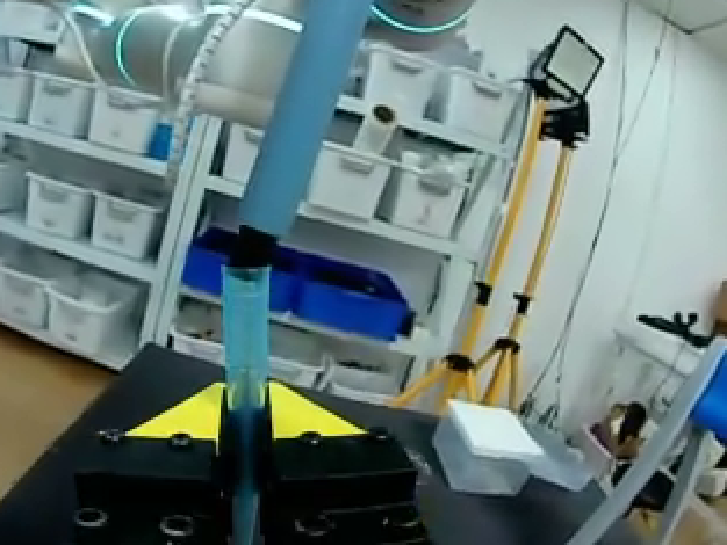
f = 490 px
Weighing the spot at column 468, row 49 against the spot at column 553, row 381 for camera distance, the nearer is the spot at column 468, row 49.
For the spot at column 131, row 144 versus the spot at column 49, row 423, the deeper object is the spot at column 131, row 144.
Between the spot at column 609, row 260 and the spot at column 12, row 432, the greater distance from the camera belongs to the spot at column 609, row 260.
